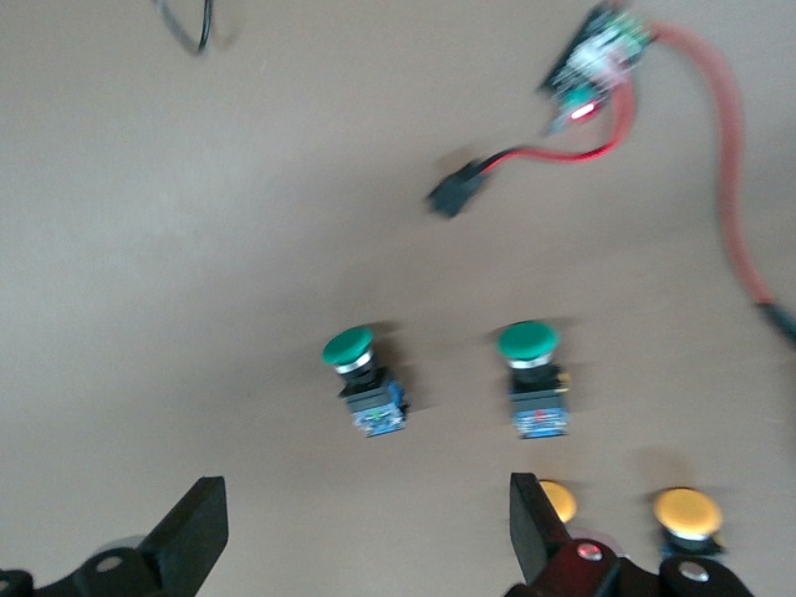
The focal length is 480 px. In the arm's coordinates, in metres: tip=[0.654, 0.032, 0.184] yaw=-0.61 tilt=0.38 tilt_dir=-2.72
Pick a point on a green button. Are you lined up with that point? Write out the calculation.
Green button: at (350, 345)
Where the gripper would land: (440, 283)
Offset right in the picture ≈ -0.062 m
Offset up in the picture ≈ -0.041 m
Picture right, in the arm's axes = (cos(yaw), sin(yaw)) = (cos(-0.61), sin(-0.61)) = (0.820, -0.573)
Picture up, in the arm's axes = (-sin(yaw), cos(yaw)) = (0.573, 0.820)
Move = offset right × picture right + offset up × picture up = -0.062 × (0.820, -0.573) + (-0.041) × (0.573, 0.820) = (-0.074, 0.002) m
New position = tip + move = (0.654, 0.032) + (-0.074, 0.002) = (0.580, 0.034) m
Length of the move = √((-0.074)² + 0.002²) = 0.074 m
Lined up (within 0.02 m)? 0.074 ≥ 0.02, so no
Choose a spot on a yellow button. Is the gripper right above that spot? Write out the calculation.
Yellow button: at (689, 515)
Where the gripper would land: (440, 283)
Offset right in the picture ≈ 0.185 m
Offset up in the picture ≈ -0.160 m
Picture right, in the arm's axes = (cos(yaw), sin(yaw)) = (cos(-0.61), sin(-0.61)) = (0.820, -0.573)
Picture up, in the arm's axes = (-sin(yaw), cos(yaw)) = (0.573, 0.820)
Move = offset right × picture right + offset up × picture up = 0.185 × (0.820, -0.573) + (-0.160) × (0.573, 0.820) = (0.060, -0.237) m
New position = tip + move = (0.654, 0.032) + (0.060, -0.237) = (0.714, -0.205) m
Length of the move = √(0.060² + (-0.237)²) = 0.244 m
Lined up (within 0.02 m)? 0.244 ≥ 0.02, so no
